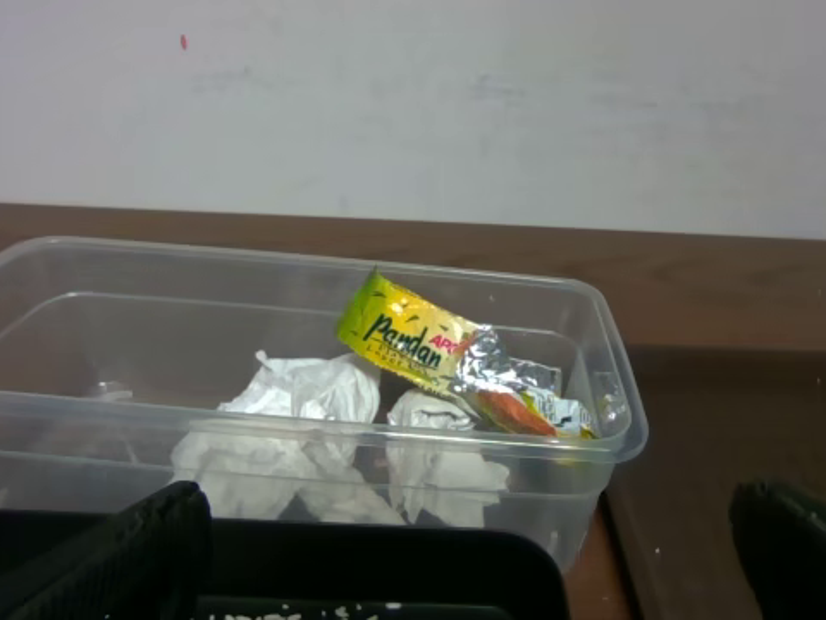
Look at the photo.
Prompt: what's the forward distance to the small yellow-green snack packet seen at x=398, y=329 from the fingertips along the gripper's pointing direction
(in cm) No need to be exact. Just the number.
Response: 19

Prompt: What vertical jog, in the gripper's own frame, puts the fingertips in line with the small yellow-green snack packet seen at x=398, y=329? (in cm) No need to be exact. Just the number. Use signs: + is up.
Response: -7

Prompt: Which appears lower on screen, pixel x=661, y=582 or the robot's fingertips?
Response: pixel x=661, y=582

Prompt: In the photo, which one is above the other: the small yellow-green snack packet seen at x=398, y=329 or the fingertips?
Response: the small yellow-green snack packet seen at x=398, y=329

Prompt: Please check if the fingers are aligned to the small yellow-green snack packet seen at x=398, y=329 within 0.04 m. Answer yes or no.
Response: no

